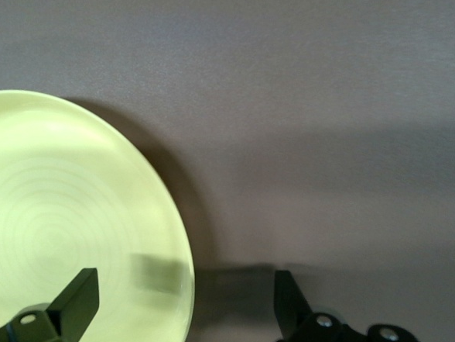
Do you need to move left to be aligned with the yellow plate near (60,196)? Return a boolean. true
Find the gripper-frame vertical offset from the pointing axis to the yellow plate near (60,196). 4.4 centimetres up
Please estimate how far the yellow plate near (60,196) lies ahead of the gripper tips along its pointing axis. 0.8 centimetres
